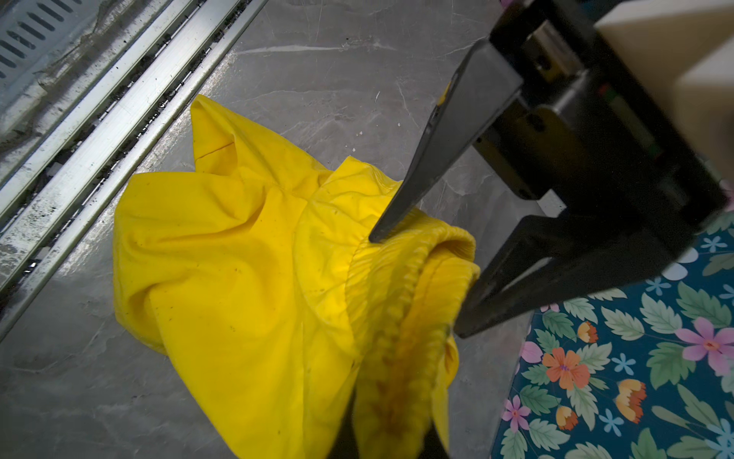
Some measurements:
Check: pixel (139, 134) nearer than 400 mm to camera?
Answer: Yes.
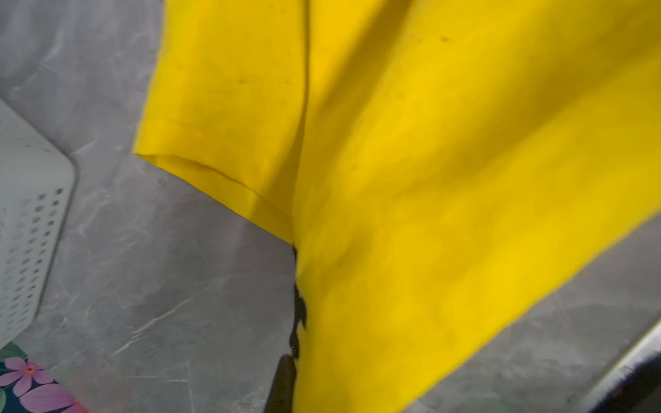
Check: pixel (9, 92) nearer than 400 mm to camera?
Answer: Yes.
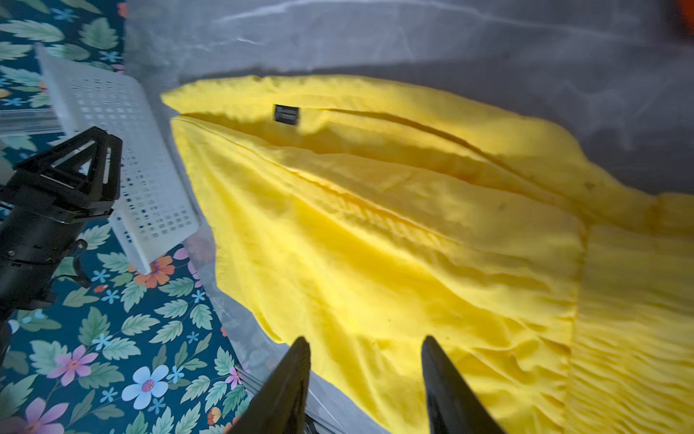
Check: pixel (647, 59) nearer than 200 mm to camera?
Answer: Yes.
